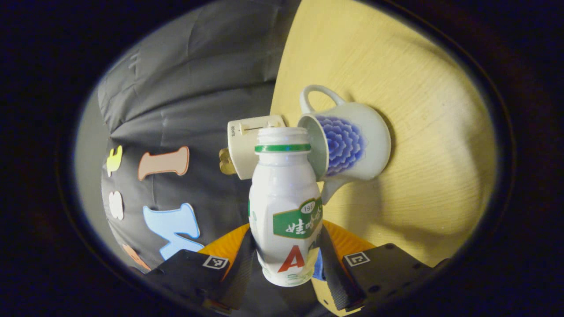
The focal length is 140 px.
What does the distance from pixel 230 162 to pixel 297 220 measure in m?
0.369

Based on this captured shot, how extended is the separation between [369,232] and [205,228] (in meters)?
0.509

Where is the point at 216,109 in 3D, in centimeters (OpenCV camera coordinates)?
(-32.7, -27.9, 58.3)

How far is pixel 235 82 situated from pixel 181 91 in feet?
0.922

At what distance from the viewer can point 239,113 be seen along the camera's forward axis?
62.1 centimetres

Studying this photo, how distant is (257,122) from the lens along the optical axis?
0.373m

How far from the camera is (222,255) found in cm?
6.7

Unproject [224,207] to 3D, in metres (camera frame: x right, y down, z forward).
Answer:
(-0.221, 0.191, 0.466)

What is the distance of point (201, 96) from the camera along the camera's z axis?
1.746 feet

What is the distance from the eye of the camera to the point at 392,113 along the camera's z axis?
0.107 meters

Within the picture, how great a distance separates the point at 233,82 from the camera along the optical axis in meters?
0.530

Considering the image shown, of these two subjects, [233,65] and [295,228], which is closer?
[295,228]

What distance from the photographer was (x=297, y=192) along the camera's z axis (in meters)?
0.083

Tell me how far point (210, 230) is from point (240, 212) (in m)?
0.146

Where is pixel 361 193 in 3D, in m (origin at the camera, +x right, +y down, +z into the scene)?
(0.112, 0.053, 0.182)

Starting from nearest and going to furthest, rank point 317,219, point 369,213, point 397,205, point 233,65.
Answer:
point 317,219
point 397,205
point 369,213
point 233,65

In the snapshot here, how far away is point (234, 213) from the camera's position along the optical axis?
0.467 metres

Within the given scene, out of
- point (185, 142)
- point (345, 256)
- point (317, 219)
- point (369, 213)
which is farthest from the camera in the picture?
point (185, 142)

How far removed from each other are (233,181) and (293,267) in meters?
0.481

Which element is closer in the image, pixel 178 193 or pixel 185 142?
pixel 178 193

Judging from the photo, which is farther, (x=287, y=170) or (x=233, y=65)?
(x=233, y=65)

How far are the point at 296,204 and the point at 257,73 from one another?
648mm

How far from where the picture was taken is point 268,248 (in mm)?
84
